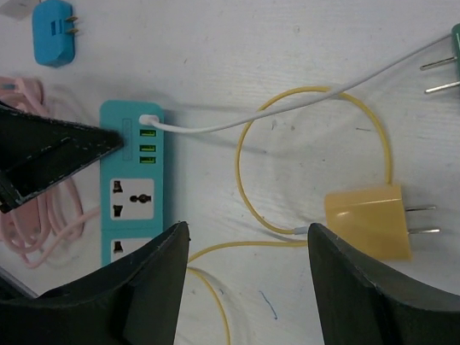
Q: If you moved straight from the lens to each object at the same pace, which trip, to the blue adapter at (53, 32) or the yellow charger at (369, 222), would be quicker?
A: the yellow charger
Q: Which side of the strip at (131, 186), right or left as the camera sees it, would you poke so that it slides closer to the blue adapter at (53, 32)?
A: right
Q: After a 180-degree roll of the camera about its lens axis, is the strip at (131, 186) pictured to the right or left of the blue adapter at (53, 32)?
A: left
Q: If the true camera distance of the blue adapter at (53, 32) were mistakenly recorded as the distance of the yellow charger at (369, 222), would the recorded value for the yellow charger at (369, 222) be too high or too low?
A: too high
